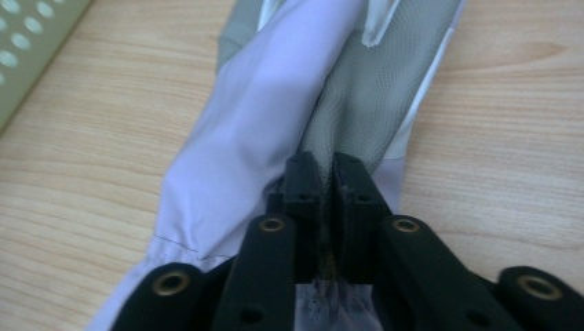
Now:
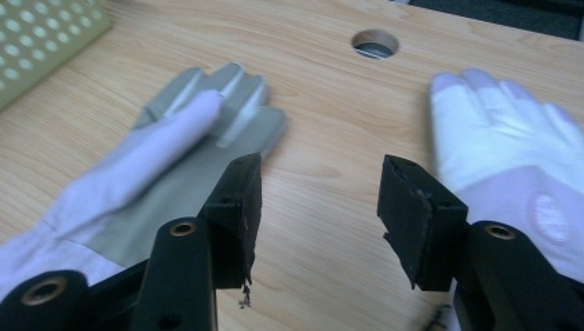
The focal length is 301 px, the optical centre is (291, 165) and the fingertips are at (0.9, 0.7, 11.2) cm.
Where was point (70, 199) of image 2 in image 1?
[185, 191]
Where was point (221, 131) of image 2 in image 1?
[364, 19]
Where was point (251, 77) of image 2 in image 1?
out of view
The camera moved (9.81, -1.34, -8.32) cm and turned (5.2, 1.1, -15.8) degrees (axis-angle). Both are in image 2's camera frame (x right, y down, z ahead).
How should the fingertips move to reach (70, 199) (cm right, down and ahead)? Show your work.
Same point in image 1: (185, 191)
Lens distortion: small
Corrected for the turn = (185, 191) rotated by (-5.2, -1.1, 15.8) degrees = (171, 187)
Disparity in x = 171 - 70 = 101 px
Pixels from centre = 171 - 291 = -120 px
Depth = (focal length · move right - pixels from centre · move ahead) / disparity = (301 · 9.81 - (-120) · (-8.32)) / 101 = (2952.81 - 998.4) / 101 = 1954.41 / 101 = 19.4 cm
Right of the camera = (x - centre x) · depth / focal length = (70 - 291) · 19.4 / 301 = -14.2 cm
Down from the camera = (y - centre y) · depth / focal length = (199 - 165) · 19.4 / 301 = 2.2 cm
Offset = (right, down, depth) - fingertips = (-14.2, 2.2, 19.4) - (0.9, 0.7, 11.2) = (-15.1, 1.5, 8.2) cm
Is that point where the fingertips would close? no
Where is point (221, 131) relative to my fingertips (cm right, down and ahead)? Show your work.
Same point in image 1: (364, 19)
Lens distortion: small
Corrected for the turn = (364, 19) rotated by (-5.2, -1.1, 15.8) degrees = (387, 75)
Disparity in x = 387 - 221 = 166 px
Pixels from centre = 387 - 291 = 96 px
Depth = (focal length · move right - pixels from centre · move ahead) / disparity = (301 · 9.81 - 96 · (-8.32)) / 166 = (2952.81 - (-798.72)) / 166 = 3751.53 / 166 = 22.6 cm
Right of the camera = (x - centre x) · depth / focal length = (221 - 291) · 22.6 / 301 = -5.3 cm
Down from the camera = (y - centre y) · depth / focal length = (131 - 165) · 22.6 / 301 = -2.6 cm
Offset = (right, down, depth) - fingertips = (-5.3, -2.6, 22.6) - (0.9, 0.7, 11.2) = (-6.2, -3.3, 11.4) cm
Is that point where the fingertips would close? no
